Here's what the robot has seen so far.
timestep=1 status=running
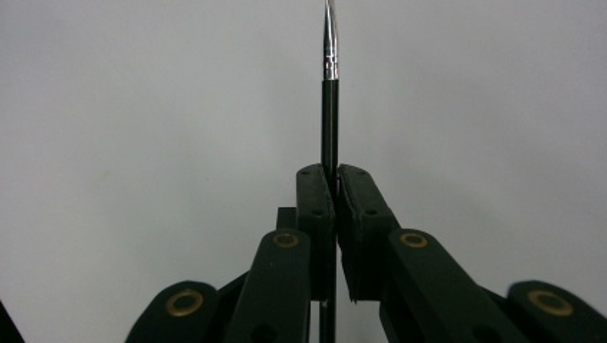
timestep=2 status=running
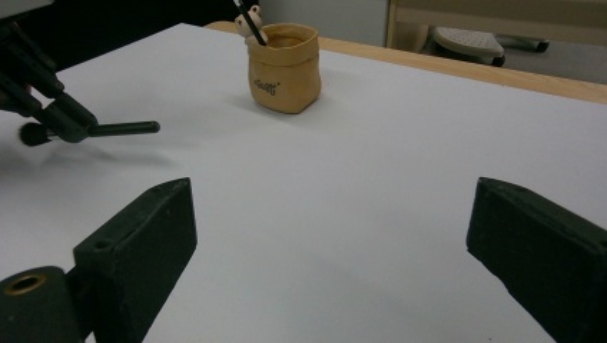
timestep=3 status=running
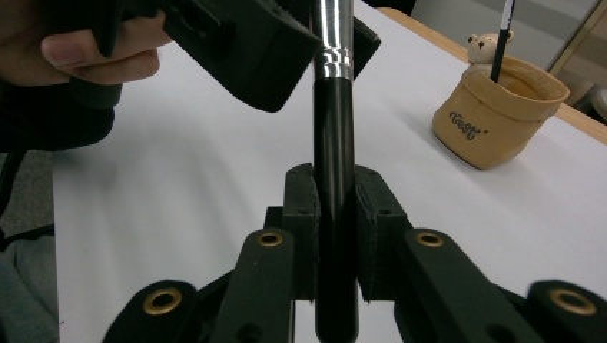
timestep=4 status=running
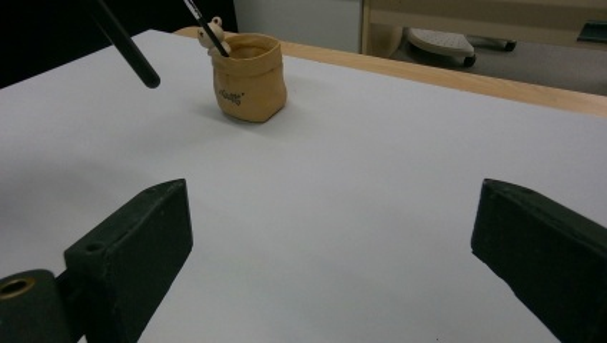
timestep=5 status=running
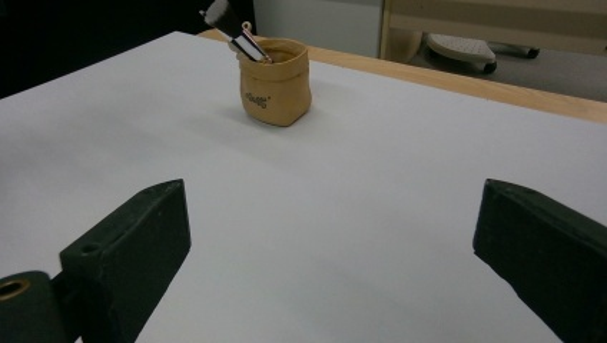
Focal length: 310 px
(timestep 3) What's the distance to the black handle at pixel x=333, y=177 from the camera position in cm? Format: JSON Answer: {"estimate_cm": 7.9}
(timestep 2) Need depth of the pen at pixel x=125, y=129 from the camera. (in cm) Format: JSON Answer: {"estimate_cm": 29.6}
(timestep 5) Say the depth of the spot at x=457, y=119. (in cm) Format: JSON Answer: {"estimate_cm": 35.1}
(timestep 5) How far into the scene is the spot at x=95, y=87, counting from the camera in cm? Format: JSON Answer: {"estimate_cm": 47.9}
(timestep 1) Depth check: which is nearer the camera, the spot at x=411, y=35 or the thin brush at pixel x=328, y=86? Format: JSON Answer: {"estimate": "thin brush at pixel x=328, y=86"}
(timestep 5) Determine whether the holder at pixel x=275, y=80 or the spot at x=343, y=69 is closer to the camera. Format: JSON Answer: {"estimate": "holder at pixel x=275, y=80"}
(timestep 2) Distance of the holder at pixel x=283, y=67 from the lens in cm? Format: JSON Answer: {"estimate_cm": 31.7}
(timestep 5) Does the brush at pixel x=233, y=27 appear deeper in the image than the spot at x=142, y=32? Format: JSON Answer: {"estimate": false}
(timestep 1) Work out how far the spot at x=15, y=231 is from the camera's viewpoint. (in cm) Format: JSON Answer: {"estimate_cm": 15.1}
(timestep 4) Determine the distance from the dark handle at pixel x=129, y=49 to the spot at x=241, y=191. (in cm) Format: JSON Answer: {"estimate_cm": 13.8}
